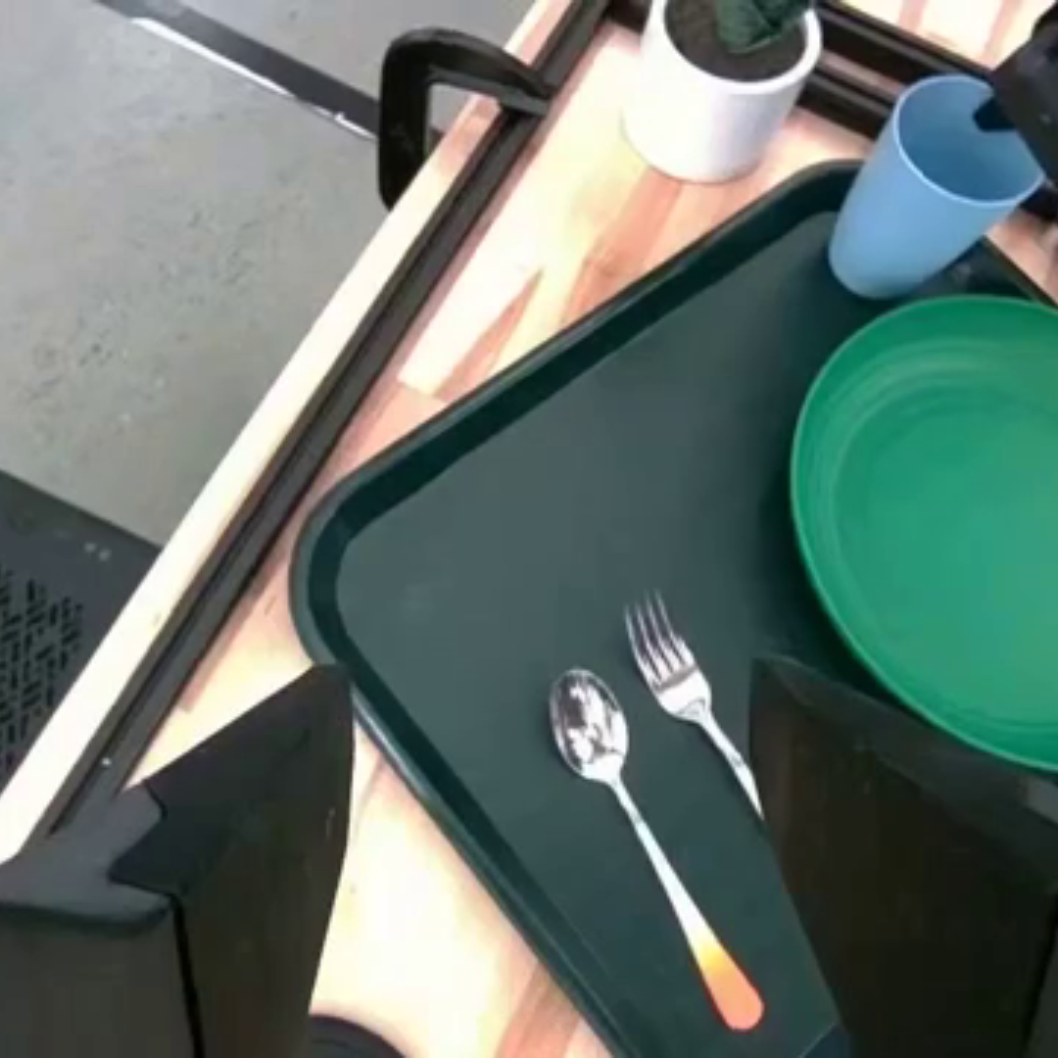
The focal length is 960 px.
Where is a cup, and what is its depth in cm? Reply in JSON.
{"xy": [944, 177], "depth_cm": 49.7}
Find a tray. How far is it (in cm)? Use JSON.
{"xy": [580, 495], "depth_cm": 49.0}
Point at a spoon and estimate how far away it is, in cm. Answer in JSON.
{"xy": [586, 715], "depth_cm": 43.5}
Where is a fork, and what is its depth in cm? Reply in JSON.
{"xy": [665, 659], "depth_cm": 46.4}
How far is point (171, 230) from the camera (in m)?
1.525
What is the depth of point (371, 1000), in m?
0.404
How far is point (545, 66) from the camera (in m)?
0.566
